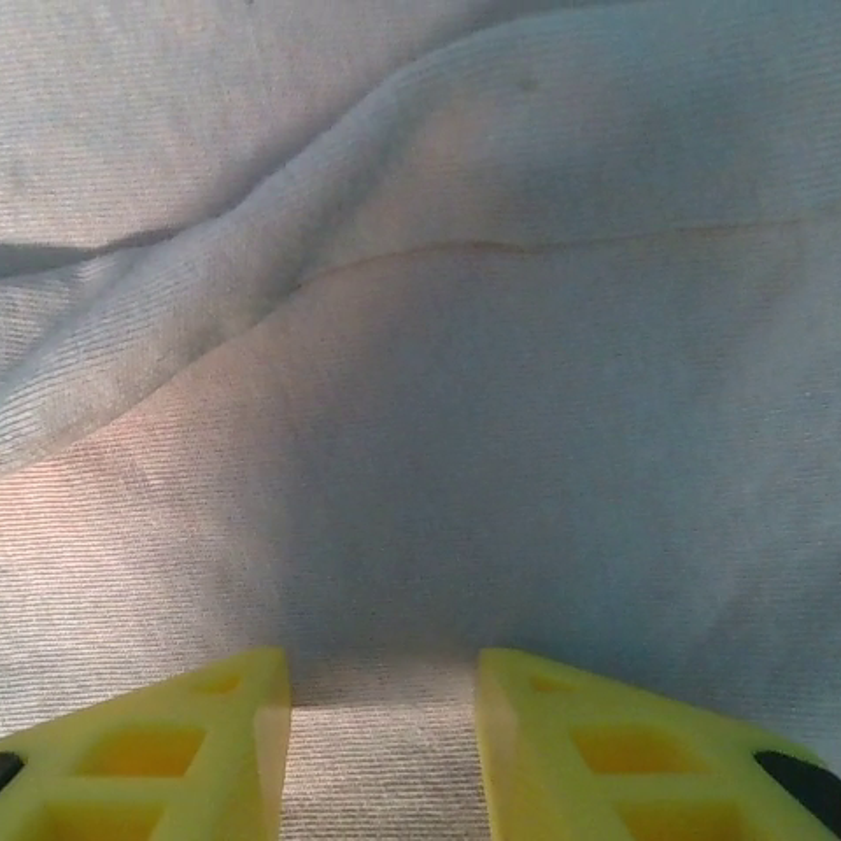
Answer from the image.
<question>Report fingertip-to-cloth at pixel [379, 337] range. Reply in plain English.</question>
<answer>Looks like 46 mm.</answer>
